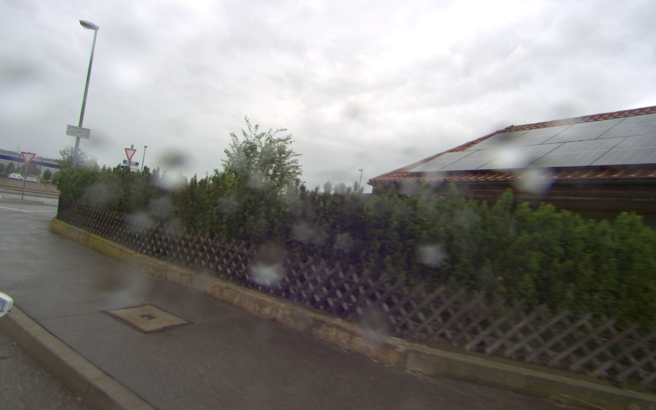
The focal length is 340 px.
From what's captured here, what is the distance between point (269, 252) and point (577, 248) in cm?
372

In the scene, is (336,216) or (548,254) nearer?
(548,254)

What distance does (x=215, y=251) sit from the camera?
5.03m

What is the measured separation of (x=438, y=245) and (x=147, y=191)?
5607 mm

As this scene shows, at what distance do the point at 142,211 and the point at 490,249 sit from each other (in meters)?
6.15

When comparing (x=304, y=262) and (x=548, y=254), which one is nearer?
(x=548, y=254)

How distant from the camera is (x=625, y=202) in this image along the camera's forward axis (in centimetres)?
505

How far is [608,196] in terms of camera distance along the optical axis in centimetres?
524

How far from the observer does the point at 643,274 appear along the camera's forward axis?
340 cm

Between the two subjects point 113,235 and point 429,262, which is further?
point 113,235

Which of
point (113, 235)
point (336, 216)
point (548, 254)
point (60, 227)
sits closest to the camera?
point (548, 254)

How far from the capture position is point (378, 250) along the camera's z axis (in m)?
3.90

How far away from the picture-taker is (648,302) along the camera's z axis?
11.2ft

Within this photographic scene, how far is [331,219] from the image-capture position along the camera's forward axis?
423 centimetres

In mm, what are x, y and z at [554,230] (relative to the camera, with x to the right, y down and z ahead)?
(2361, 159, 3536)

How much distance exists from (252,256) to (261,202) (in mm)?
781

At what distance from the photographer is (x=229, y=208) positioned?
5.08 metres

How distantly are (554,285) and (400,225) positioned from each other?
168 cm

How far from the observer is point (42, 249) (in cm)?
663

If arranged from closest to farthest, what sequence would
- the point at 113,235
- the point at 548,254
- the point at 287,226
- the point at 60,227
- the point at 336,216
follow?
the point at 548,254, the point at 336,216, the point at 287,226, the point at 113,235, the point at 60,227

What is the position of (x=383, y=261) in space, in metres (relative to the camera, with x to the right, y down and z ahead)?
(0.63, 0.54, 3.94)

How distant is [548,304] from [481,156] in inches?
220

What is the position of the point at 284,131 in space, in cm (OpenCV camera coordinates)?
(-131, -233, 982)
